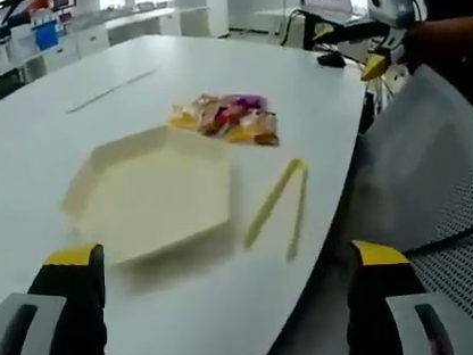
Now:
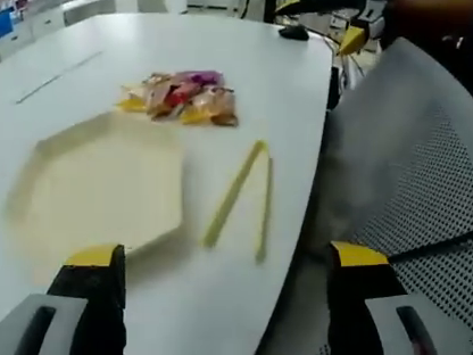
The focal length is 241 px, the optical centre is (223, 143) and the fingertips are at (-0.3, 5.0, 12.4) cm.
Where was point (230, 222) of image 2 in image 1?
[265, 227]
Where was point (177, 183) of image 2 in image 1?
[224, 191]
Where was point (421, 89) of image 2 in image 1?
[438, 113]
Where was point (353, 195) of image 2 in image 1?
[379, 216]
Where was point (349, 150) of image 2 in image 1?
[378, 175]
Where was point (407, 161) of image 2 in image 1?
[425, 182]
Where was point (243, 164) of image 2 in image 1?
[281, 178]
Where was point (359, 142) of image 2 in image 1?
[386, 167]
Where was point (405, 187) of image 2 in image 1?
[421, 203]
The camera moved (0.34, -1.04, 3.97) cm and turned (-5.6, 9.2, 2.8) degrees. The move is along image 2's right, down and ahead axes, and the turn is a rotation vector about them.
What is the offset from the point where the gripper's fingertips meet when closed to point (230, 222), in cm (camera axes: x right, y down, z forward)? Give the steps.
Match in image 1: (265, 227)
Lens distortion: too large to triangulate
Estimated depth ≈ 21.6 cm
Right of the camera ≈ 0.6 cm
Down from the camera ≈ 7.4 cm
From the fingertips = (right, down, depth) - fingertips = (0.6, 7.4, 21.6) - (-0.3, 5.0, 12.4) = (0.9, 2.4, 9.2) cm
Between the fingers? no
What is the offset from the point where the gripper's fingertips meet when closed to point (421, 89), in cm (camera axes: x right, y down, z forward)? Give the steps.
Match in image 1: (438, 113)
Lens distortion: too large to triangulate
Estimated depth ≈ 18.9 cm
Right of the camera ≈ 21.2 cm
Down from the camera ≈ -5.8 cm
From the fingertips = (right, down, depth) - fingertips = (21.2, -5.8, 18.9) - (-0.3, 5.0, 12.4) = (21.5, -10.8, 6.5) cm
Between the fingers? no
